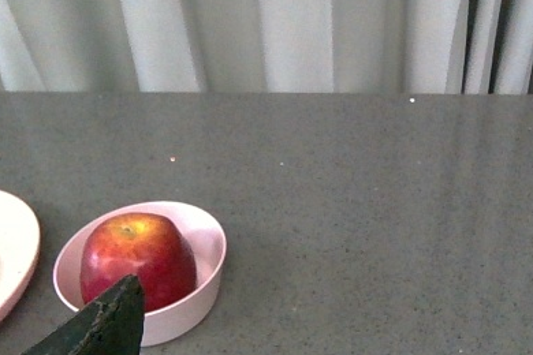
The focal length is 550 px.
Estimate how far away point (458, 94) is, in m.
0.720
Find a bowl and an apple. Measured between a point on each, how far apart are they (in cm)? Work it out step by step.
Bowl: pixel (167, 322), depth ≈ 36.2 cm
Apple: pixel (142, 245), depth ≈ 36.0 cm
Offset in the image plane ≈ 5.5 cm
Depth offset = 36.2 - 36.0 = 0.2 cm
Distance = √(offset in the image plane² + depth offset²) = √(5.5² + 0.2²) = 5.5 cm
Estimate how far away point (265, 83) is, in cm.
73.1
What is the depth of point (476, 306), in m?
0.403
